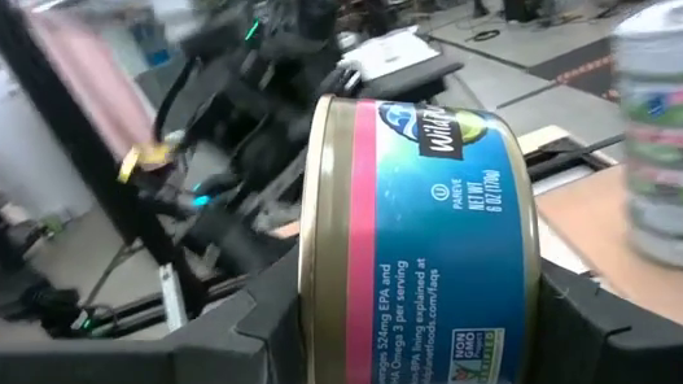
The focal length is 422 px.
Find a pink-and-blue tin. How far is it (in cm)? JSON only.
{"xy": [420, 257], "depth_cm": 7.9}
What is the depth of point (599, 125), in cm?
254.6
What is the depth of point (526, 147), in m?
0.83
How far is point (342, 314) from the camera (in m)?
0.08
